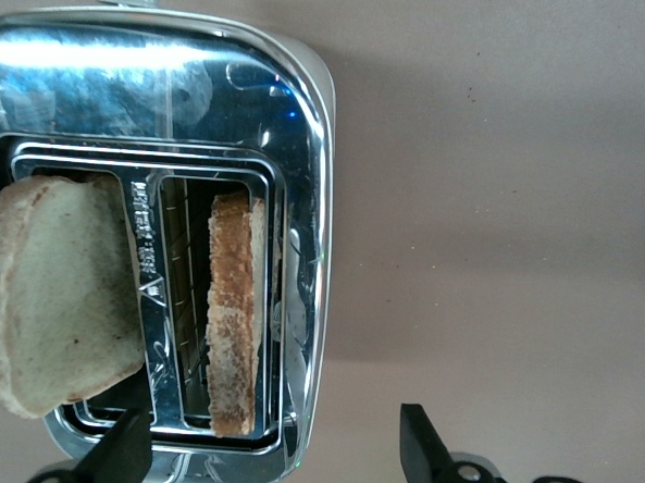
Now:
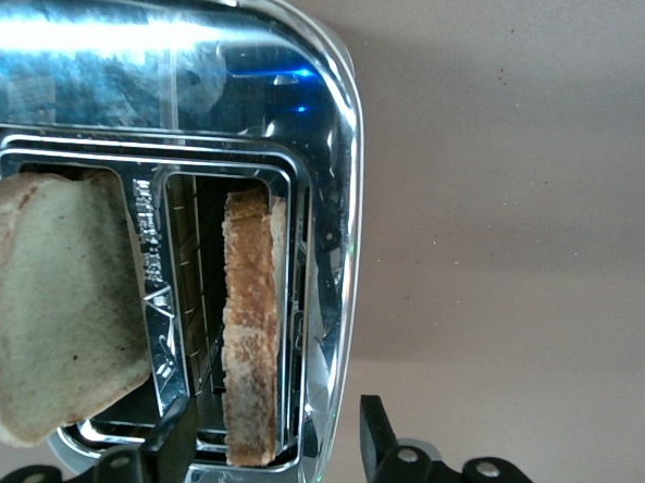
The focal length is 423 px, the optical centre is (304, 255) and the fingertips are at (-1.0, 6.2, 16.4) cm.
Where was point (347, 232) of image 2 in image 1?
[318, 228]
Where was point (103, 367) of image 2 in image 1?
[101, 353]
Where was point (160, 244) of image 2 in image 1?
[154, 239]
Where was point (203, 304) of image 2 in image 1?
[193, 298]
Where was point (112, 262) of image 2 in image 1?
[111, 257]
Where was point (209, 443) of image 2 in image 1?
[197, 427]
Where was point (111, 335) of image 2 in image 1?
[108, 324]
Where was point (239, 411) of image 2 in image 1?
[221, 382]
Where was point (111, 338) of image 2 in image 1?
[108, 327]
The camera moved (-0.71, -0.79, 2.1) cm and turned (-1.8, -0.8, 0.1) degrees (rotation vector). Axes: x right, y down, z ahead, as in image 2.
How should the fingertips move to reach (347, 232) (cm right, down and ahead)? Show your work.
In image 1: (318, 228)
Lens distortion: small
With the camera's turn undone = (318, 228) rotated by (1.8, 0.8, -0.1) degrees = (324, 215)
Parallax in x = 324 - 347 = -23 px
Pixels from centre = 324 - 304 = 20 px
Depth = (focal length × move right - pixels from centre × move ahead) / parallax = (423 × (-0.71) - 20 × 2.1) / (-23) = (-300.33 - 42) / (-23) = -342.33 / (-23) = 14.9 cm
Right of the camera = (x - centre x) × depth / focal length = (347 - 304) × 14.9 / 423 = 1.5 cm
Down from the camera = (y - centre y) × depth / focal length = (232 - 255) × 14.9 / 423 = -0.8 cm
Offset = (right, down, depth) - fingertips = (1.5, -0.8, 14.9) - (-1.0, 6.2, 16.4) = (2.5, -7.0, -1.5) cm
Between the fingers? no
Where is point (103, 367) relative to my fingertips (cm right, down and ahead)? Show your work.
In image 1: (101, 353)
Lens distortion: small
With the camera's turn undone = (101, 353) rotated by (1.8, 0.8, -0.1) degrees = (110, 339)
Parallax in y = 339 - 367 = -28 px
Pixels from centre = 339 - 255 = 84 px
Depth = (focal length × move down - pixels from centre × move ahead) / parallax = (423 × (-0.79) - 84 × 2.1) / (-28) = (-334.17 - 176.4) / (-28) = -510.57 / (-28) = 18.2 cm
Right of the camera = (x - centre x) × depth / focal length = (103 - 304) × 18.2 / 423 = -8.6 cm
Down from the camera = (y - centre y) × depth / focal length = (367 - 255) × 18.2 / 423 = 4.8 cm
Offset = (right, down, depth) - fingertips = (-8.6, 4.8, 18.2) - (-1.0, 6.2, 16.4) = (-7.6, -1.4, 1.8) cm
Between the fingers? no
